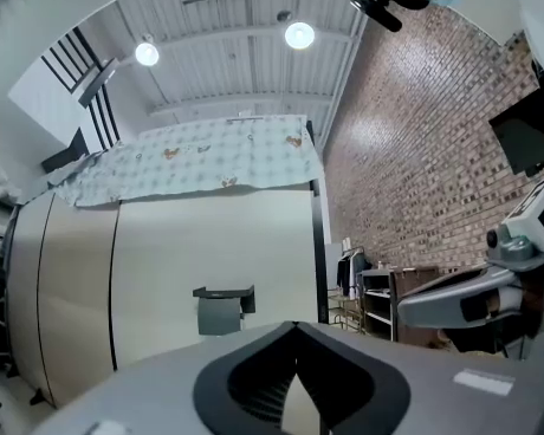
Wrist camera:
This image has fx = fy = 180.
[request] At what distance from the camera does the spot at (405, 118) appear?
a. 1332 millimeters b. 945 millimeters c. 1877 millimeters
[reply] c
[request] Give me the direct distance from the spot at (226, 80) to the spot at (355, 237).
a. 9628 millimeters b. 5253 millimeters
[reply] b
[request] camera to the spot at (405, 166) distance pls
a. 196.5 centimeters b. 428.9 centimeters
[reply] a
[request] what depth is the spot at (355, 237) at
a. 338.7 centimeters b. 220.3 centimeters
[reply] a
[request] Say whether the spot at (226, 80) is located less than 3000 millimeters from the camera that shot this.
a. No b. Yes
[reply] a
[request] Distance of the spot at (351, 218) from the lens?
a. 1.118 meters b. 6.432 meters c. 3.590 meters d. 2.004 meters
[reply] c
